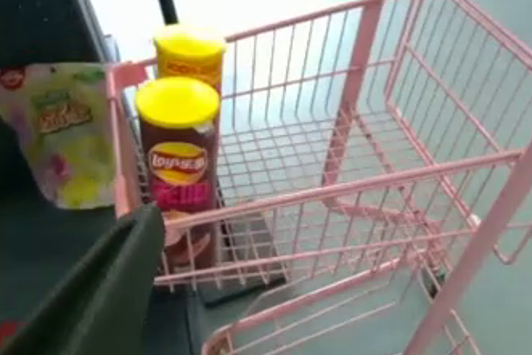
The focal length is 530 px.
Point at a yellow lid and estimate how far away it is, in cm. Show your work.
Pixel: (175, 100)
Endpoints: (135, 102), (219, 102)
Apparent span = 219 - 135 = 84 px
Physical span ≈ 6.8 cm
Distance from the camera = focal length · physical span / apparent span = 530 · 6.8 / 84 = 42.9 cm
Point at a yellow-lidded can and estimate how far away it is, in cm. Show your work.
Pixel: (190, 47)
Endpoints: (155, 46), (222, 63)
Apparent span = √((222 - 155)² + (63 - 46)²) = 69 px
Physical span ≈ 6.4 cm
Distance from the camera = focal length · physical span / apparent span = 530 · 6.4 / 69 = 49.2 cm
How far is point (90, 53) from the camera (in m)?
0.743
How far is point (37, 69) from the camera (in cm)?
70.4
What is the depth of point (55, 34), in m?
0.712
